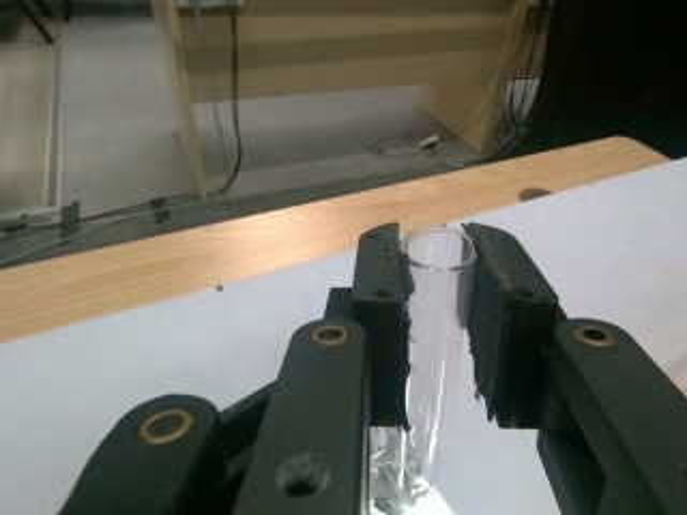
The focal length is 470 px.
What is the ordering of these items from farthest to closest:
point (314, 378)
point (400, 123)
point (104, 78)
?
1. point (104, 78)
2. point (400, 123)
3. point (314, 378)

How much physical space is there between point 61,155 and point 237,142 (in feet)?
2.257

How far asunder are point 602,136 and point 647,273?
1.192 metres

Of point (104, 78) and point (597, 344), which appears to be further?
point (104, 78)

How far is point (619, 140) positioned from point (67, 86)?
2545mm

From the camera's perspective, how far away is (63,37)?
9.793 feet

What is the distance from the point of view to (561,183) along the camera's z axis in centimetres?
52.2

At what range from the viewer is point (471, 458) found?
251 millimetres

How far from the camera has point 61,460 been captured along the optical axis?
0.818 feet

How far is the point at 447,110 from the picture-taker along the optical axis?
6.876ft

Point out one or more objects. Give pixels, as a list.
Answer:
- clear uncapped tube (436,322)

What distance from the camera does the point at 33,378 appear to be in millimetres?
286

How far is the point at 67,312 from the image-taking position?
13.94 inches

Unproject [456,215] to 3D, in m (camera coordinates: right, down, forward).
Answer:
(0.115, -0.042, 0.464)

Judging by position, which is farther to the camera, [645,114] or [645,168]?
[645,114]

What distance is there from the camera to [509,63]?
66.98 inches

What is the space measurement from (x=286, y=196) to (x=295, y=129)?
542mm

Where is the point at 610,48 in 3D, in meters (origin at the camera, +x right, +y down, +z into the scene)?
(0.748, -0.586, 1.231)
